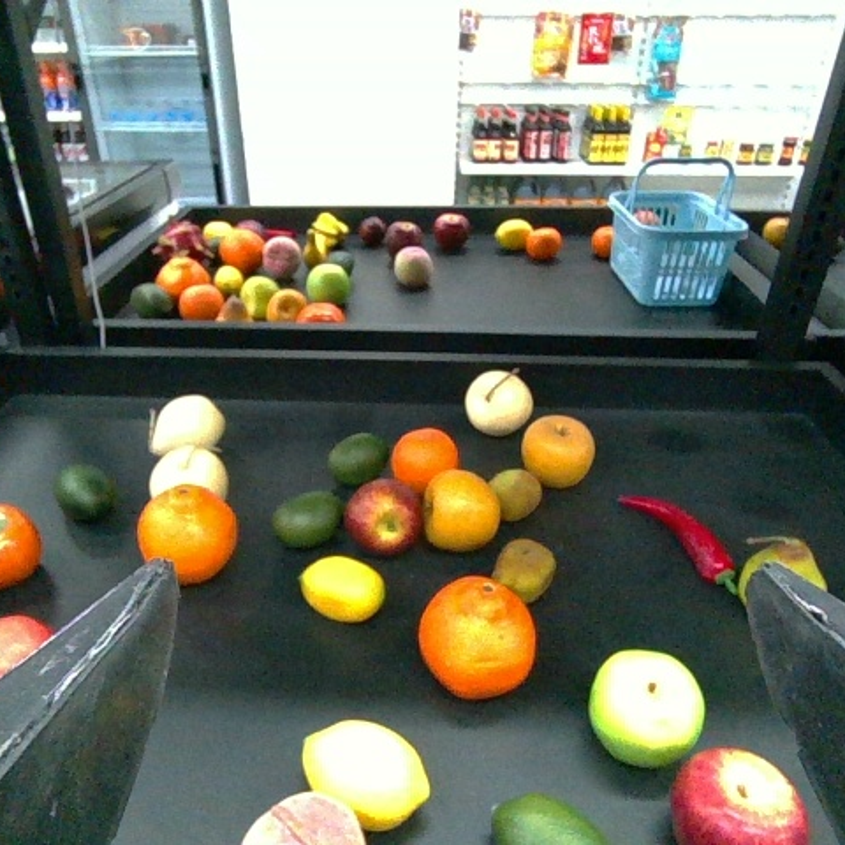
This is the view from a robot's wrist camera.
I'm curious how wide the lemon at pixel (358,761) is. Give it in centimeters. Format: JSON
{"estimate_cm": 5.6}
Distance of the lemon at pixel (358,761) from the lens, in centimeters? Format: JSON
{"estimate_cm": 49.2}
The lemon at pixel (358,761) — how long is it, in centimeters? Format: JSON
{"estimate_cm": 8.8}
